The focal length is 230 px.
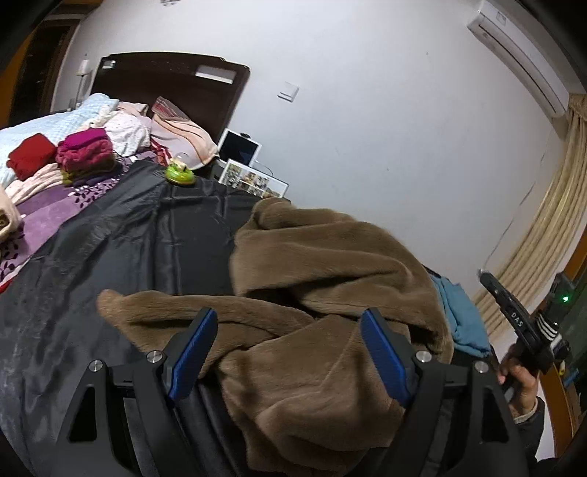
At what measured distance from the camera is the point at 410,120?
86.6 centimetres

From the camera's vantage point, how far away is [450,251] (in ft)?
3.61

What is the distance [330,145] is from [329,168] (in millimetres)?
121

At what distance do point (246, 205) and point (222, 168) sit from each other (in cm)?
57.8

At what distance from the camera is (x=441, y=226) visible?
105.7cm

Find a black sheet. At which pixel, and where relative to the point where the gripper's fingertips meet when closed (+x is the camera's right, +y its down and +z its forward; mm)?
(128,235), offset (-239, -57, 142)

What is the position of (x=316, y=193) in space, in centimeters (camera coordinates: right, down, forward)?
(14.3, -29.8, 115.9)

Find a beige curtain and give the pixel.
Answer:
(543, 228)

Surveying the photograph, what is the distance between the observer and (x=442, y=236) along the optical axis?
1.08 m

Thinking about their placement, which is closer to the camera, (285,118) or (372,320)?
(372,320)

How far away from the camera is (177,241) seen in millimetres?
317

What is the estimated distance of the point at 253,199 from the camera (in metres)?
0.55

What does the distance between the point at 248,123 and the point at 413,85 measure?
89.2 centimetres

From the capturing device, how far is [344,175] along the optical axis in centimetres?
108.2

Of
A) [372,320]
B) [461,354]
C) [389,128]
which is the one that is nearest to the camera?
[372,320]

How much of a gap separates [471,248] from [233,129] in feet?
5.10

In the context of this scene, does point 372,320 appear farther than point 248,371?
No

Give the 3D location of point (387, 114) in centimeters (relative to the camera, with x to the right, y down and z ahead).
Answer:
(48.1, -66.9, 88.5)

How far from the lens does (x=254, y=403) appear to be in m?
0.14
